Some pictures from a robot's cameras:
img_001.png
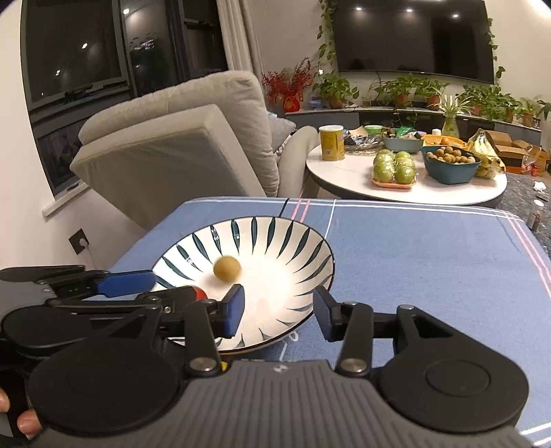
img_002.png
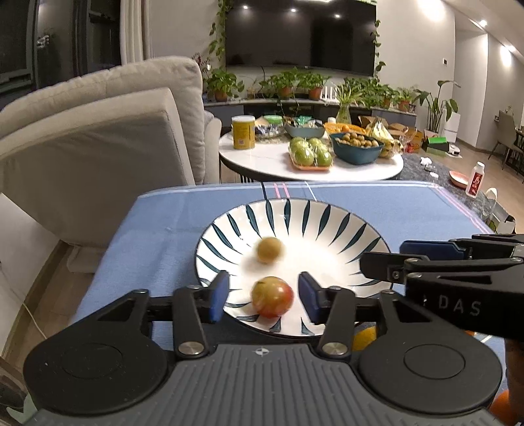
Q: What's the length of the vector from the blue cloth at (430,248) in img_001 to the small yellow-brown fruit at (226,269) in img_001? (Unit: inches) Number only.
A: 9.0
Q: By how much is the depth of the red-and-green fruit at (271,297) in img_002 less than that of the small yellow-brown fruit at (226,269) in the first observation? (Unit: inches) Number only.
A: 3.0
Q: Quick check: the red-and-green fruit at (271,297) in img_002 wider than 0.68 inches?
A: yes
